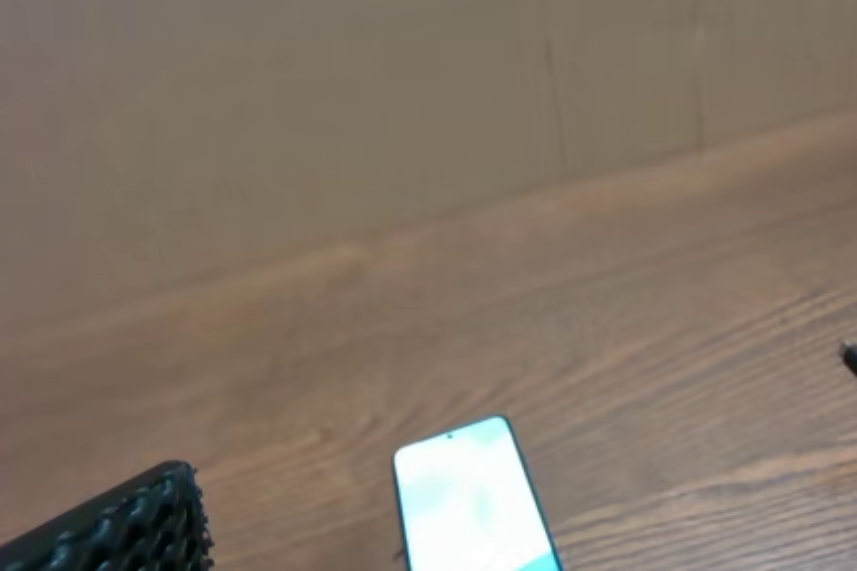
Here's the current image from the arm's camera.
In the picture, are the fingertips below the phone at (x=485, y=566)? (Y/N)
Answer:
N
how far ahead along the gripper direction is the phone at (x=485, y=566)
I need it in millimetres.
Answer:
~154 millimetres
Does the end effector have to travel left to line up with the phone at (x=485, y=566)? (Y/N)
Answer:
Y
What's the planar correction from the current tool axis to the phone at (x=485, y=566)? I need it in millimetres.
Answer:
left 17 millimetres, down 204 millimetres
